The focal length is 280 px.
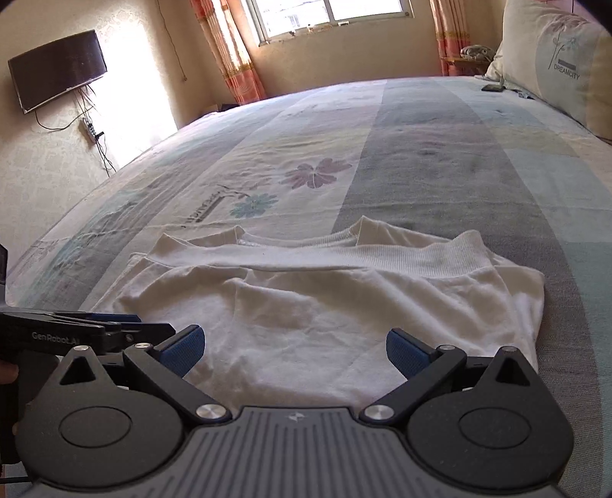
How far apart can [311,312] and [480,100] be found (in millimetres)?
801

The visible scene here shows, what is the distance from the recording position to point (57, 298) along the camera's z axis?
0.38 m

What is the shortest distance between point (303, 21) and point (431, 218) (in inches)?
103.77

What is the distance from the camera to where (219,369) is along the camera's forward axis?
0.18 metres

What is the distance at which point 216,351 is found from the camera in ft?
0.64

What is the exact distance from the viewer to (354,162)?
0.42 m

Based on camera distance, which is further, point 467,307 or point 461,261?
point 461,261

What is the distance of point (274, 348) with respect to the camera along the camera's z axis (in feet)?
0.62

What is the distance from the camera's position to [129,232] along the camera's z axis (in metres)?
0.46

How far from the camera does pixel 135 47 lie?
1552 mm

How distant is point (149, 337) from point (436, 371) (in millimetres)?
174

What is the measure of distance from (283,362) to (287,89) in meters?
2.67

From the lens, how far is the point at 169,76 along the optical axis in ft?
6.42

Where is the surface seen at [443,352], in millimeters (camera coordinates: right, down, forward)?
(50, 30, 84)

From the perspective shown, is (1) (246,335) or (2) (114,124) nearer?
(1) (246,335)

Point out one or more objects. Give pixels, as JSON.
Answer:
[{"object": "wall television", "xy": [57, 71]}, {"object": "window", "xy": [332, 17]}]

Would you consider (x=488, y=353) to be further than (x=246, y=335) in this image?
No

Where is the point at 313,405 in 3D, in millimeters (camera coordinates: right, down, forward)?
(9, 82, 151)
